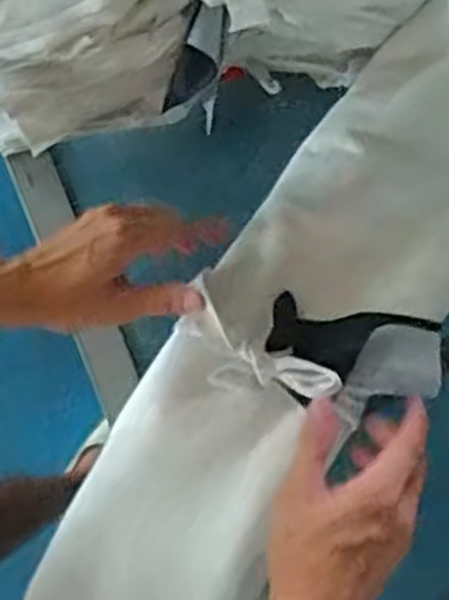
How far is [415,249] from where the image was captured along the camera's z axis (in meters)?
0.615

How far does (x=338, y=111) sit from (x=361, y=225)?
94mm

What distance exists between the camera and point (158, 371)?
0.621 meters

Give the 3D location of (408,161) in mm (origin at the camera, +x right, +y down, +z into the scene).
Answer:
(143, -107, 605)

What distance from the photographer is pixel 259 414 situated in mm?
606

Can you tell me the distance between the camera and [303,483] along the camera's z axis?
0.533 meters

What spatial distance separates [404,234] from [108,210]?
226mm

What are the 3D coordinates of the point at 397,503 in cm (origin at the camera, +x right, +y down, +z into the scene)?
(10.9, 12.2, 51.9)

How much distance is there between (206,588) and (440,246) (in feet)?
0.971

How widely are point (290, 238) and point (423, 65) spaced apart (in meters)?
0.168

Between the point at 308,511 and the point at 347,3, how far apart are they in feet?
1.062

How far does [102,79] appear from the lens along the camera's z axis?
1.964 feet

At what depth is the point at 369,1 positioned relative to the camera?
1.661 ft

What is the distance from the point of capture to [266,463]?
1.995 ft

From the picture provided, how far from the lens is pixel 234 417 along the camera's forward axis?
23.91 inches

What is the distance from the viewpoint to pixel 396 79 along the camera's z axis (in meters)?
0.591

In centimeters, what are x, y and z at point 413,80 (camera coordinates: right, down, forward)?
(14.5, -16.6, 58.3)

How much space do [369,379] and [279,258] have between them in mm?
113
